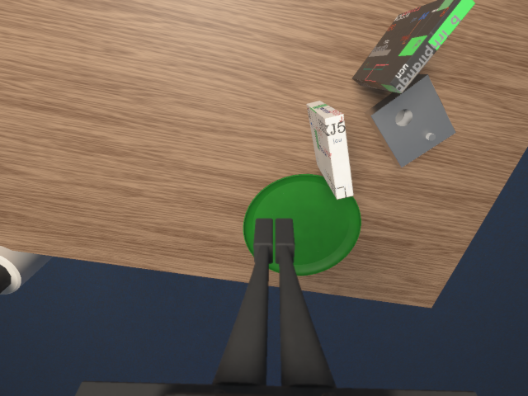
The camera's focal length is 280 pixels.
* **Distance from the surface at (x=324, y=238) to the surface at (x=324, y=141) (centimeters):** 20.5
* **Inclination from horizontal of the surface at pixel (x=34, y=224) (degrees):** 0
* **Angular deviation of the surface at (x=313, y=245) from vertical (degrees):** 90
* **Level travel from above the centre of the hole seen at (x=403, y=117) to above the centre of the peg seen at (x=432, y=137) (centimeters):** 4.4
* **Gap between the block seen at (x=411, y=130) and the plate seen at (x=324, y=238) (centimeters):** 7.4
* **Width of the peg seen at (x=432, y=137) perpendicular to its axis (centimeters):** 0.9
